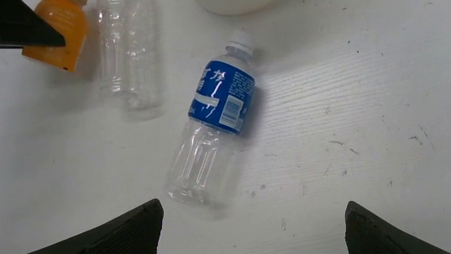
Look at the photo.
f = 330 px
Prompt: How far does the white cap at pixel (241, 40) lie from the point of view of this shot?
Response: 0.376 meters

Prompt: Which is nearer in depth, the orange bottle at pixel (61, 10) or the blue-labelled bottle at pixel (220, 103)?
Response: The blue-labelled bottle

Prompt: How broad is the blue-labelled bottle at pixel (220, 103)?
Response: 0.062 meters

Prompt: how long is the thing, the blue-labelled bottle at pixel (220, 103)
Response: 0.220 meters

